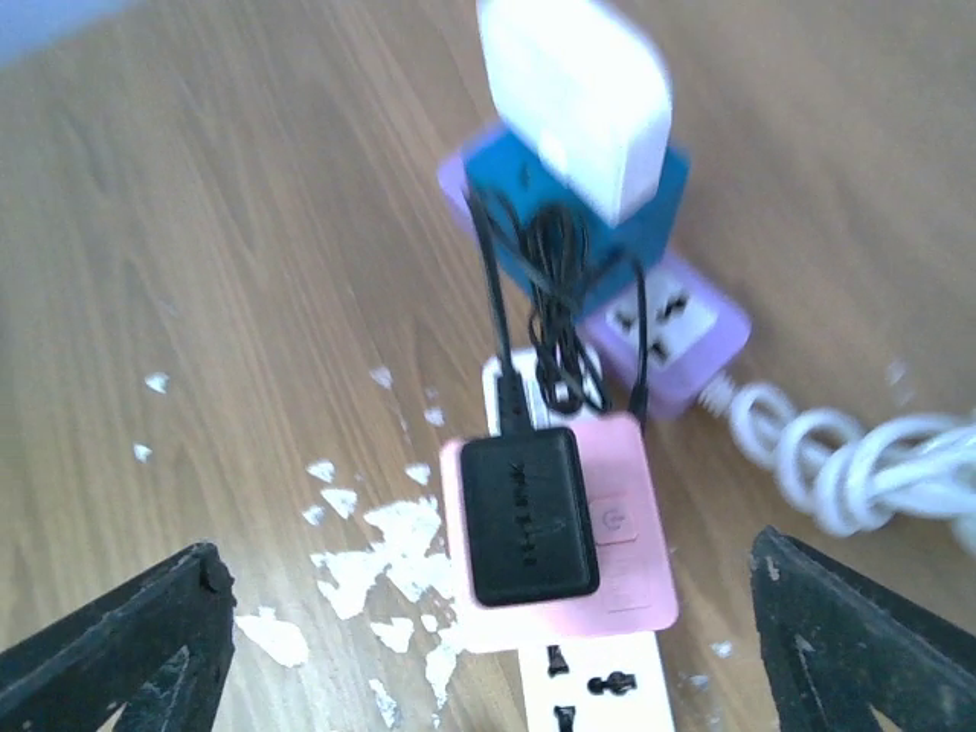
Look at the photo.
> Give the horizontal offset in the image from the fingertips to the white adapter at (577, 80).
right: 2.1 cm
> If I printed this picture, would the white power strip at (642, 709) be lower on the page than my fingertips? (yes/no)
yes
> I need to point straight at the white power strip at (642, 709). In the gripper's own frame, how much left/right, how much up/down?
right: 5.1 cm, down: 12.1 cm
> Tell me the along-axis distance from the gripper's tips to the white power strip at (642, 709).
5.8 cm
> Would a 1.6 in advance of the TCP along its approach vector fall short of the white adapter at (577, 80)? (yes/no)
yes
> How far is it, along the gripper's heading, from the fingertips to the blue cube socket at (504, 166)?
14.6 cm
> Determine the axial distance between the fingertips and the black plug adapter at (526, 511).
2.5 cm
